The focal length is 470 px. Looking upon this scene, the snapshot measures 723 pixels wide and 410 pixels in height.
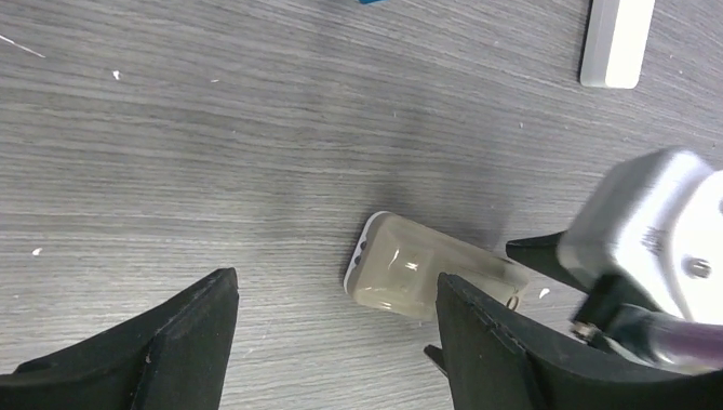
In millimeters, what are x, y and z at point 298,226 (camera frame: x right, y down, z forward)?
(-31, 11, 226)

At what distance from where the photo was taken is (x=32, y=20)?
0.154 meters

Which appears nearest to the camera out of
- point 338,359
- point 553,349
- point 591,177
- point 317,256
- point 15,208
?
point 553,349

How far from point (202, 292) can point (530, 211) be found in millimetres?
254

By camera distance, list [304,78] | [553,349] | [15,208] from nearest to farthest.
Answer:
[553,349] < [15,208] < [304,78]

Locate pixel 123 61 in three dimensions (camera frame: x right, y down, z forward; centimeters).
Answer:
(-8.8, -5.3, 17.1)

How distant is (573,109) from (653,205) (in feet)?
0.706

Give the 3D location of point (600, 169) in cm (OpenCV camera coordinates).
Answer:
(17.5, -2.6, 34.9)

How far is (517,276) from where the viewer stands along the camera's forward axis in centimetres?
29.6

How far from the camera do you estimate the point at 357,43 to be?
0.222 meters

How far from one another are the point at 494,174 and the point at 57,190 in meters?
0.230

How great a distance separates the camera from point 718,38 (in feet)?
1.292

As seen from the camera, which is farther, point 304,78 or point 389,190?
point 389,190

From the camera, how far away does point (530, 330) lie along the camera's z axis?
0.094 metres

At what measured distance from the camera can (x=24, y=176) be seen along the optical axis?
16.2 cm

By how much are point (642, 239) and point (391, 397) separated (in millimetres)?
208

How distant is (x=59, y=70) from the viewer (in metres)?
0.161

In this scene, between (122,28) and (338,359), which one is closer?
(122,28)

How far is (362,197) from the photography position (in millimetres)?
242

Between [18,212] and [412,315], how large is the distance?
7.43 inches

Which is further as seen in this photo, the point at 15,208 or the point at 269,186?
the point at 269,186

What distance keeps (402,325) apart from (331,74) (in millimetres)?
150

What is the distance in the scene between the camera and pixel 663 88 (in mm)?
368
